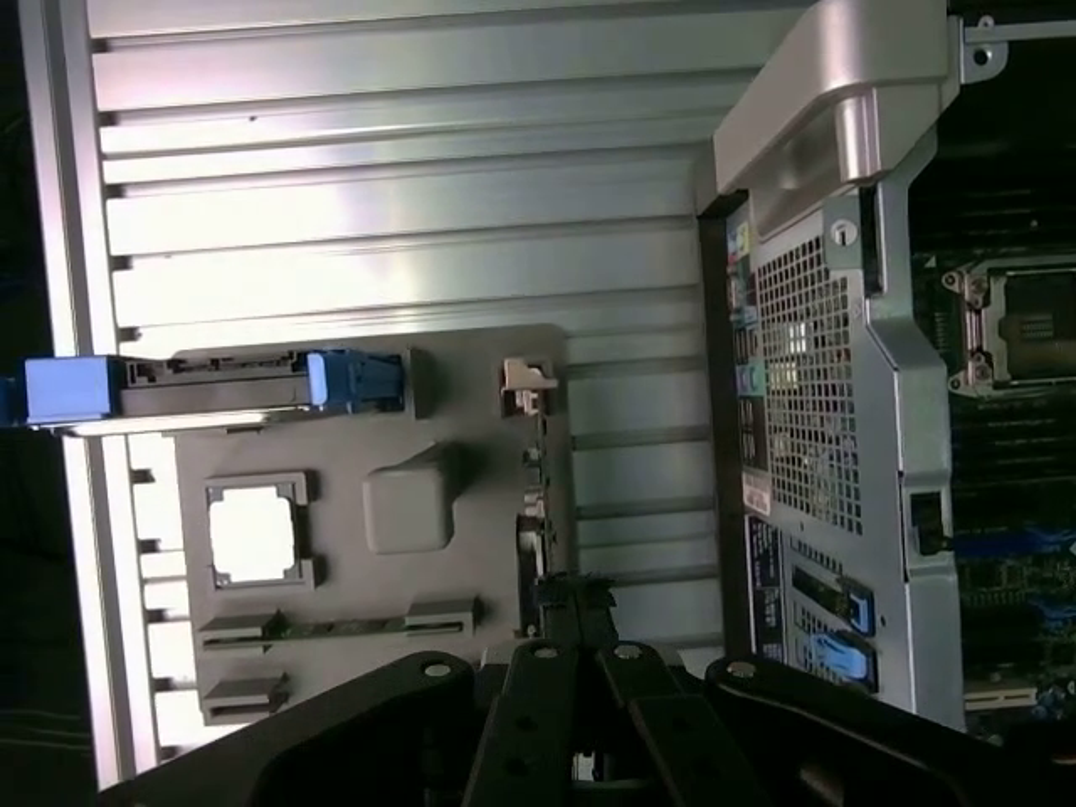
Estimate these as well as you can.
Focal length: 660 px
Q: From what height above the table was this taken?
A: 0.366 m
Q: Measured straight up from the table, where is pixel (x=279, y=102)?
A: 0.000 m
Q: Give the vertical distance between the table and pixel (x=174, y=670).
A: 0.000 m
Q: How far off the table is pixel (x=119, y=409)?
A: 0.154 m
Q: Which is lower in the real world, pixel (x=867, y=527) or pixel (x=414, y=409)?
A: pixel (x=414, y=409)
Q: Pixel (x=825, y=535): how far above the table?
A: 0.100 m
